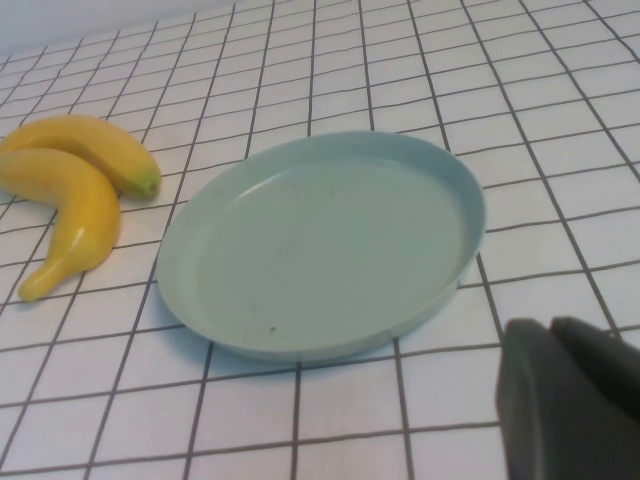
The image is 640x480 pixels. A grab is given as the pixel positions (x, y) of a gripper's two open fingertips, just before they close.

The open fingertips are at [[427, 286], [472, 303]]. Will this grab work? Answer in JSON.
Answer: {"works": true}

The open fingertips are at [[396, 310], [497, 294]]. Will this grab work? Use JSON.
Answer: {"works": false, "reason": "slips"}

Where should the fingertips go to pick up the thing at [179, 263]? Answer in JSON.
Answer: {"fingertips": [[425, 267], [489, 298]]}

